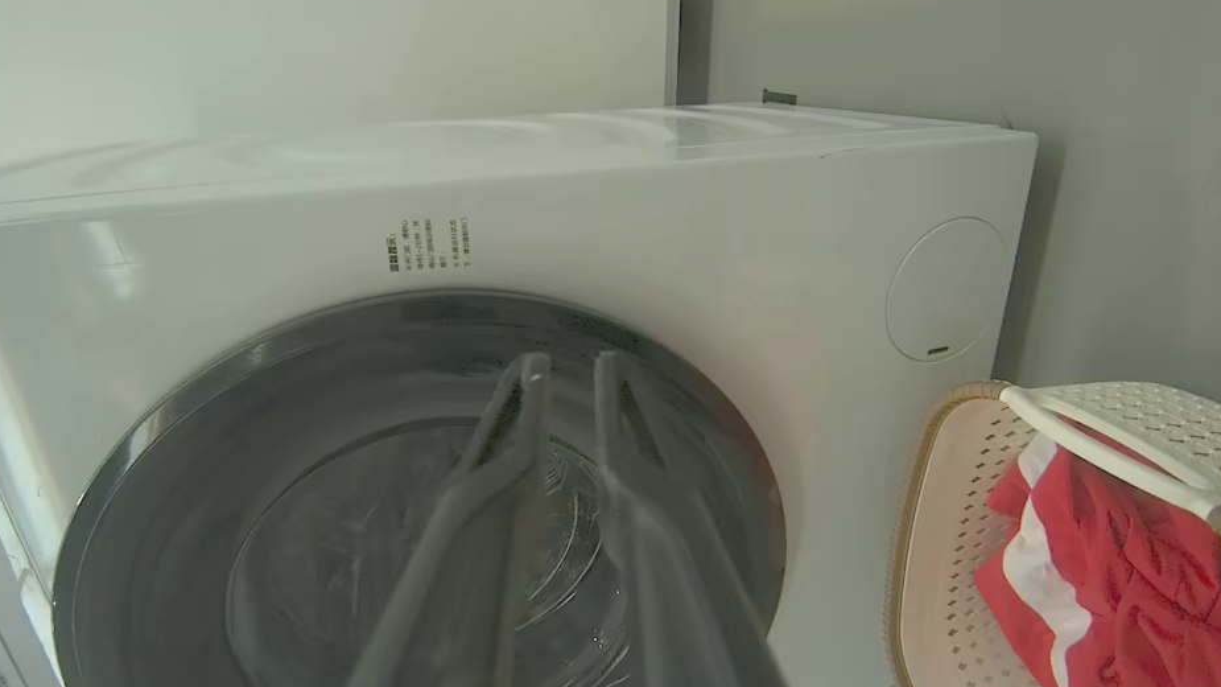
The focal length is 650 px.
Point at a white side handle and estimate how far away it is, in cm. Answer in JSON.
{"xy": [1176, 482], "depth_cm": 26.8}
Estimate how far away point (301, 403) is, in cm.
38.7
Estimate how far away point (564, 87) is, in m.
0.920
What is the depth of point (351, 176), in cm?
37.0
